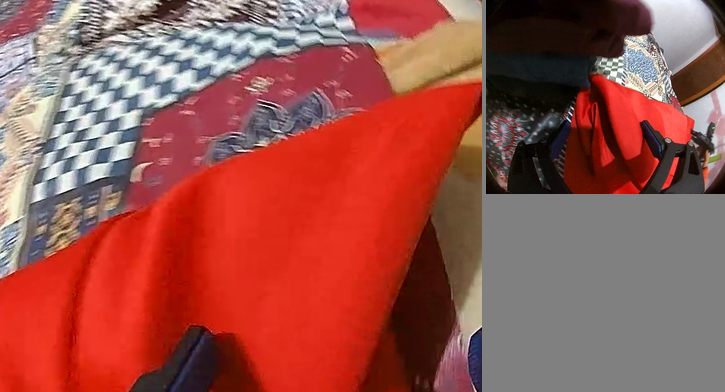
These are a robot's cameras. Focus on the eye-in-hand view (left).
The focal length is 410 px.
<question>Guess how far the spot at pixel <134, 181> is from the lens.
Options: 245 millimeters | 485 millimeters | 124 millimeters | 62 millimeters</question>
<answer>245 millimeters</answer>
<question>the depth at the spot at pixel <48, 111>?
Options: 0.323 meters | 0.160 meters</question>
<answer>0.323 meters</answer>
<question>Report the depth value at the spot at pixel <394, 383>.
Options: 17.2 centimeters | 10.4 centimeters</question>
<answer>10.4 centimeters</answer>
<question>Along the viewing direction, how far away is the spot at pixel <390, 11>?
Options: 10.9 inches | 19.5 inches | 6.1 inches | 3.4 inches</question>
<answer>10.9 inches</answer>
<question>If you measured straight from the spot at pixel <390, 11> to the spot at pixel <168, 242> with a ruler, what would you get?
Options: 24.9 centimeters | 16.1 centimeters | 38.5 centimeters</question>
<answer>24.9 centimeters</answer>
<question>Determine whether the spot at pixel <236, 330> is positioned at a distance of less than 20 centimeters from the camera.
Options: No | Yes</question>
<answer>Yes</answer>
